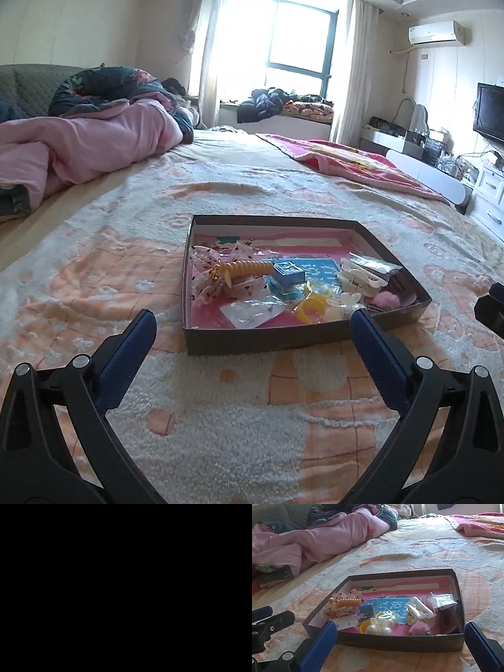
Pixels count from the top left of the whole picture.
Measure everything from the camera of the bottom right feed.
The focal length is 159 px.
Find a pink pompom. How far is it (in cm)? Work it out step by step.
Pixel: (418, 629)
Edges: (408, 630), (429, 627)
Apparent size = sqrt((429 - 408)**2 + (630 - 627)**2) = 21 px
True size ~ 3.2 cm
Depth = focal length * true size / apparent size = 159 * 3.2 / 21 = 24.2 cm
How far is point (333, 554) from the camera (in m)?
0.831
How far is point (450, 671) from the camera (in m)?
0.183
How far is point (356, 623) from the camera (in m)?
0.290
